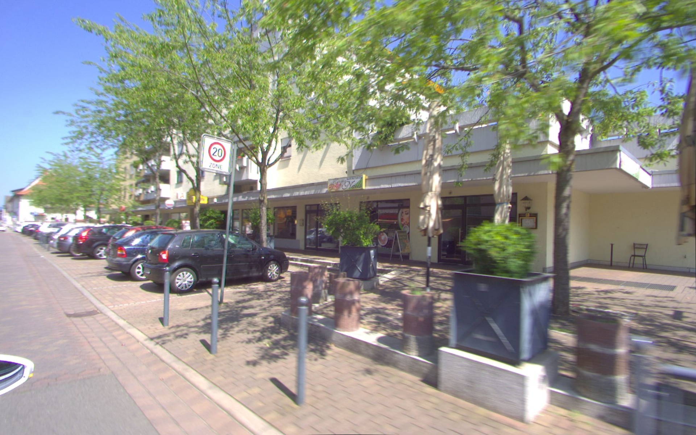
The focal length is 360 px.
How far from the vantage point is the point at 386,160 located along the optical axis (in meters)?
15.3

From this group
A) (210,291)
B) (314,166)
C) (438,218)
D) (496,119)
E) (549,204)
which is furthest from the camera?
(314,166)

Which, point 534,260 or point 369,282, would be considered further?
point 369,282

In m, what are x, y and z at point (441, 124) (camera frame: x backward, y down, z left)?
(-3.71, -1.00, -0.97)

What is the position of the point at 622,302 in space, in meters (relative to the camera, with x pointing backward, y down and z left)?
(-6.83, 1.45, -5.27)

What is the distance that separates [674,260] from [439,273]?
8.71m

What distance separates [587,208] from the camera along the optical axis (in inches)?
539

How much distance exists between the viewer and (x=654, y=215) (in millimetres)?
12556

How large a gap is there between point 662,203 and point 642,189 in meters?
1.20

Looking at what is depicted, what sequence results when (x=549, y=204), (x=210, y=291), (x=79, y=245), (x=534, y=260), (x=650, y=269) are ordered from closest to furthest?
(x=534, y=260) < (x=210, y=291) < (x=549, y=204) < (x=650, y=269) < (x=79, y=245)

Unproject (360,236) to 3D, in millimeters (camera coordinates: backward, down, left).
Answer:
(-8023, 263, -260)

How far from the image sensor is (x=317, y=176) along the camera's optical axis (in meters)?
18.9

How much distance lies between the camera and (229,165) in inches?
281

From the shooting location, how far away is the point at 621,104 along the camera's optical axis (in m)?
2.89

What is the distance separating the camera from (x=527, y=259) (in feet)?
10.3

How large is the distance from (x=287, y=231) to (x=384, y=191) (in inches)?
512

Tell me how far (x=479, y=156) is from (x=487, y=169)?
12.8ft

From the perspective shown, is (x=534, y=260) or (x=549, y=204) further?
(x=549, y=204)

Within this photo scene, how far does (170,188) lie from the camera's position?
3639cm

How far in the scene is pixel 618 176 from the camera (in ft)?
30.5

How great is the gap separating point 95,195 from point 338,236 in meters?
32.8

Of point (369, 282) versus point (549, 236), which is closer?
point (369, 282)

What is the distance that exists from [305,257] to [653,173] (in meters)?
12.2
